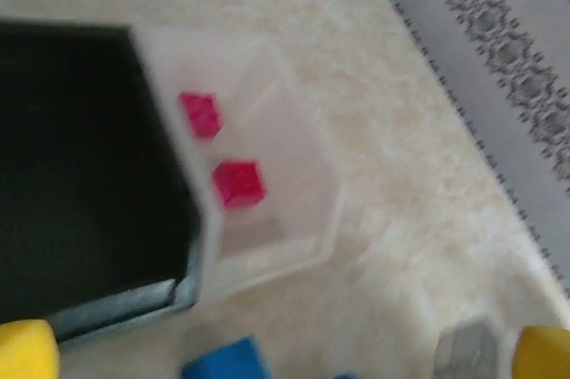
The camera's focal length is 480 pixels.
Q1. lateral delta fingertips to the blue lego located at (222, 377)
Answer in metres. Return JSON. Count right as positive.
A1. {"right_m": -0.036}

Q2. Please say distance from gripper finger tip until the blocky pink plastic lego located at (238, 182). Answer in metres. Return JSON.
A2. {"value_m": 0.276}

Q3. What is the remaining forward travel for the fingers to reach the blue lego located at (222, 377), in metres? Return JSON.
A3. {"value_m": 0.129}

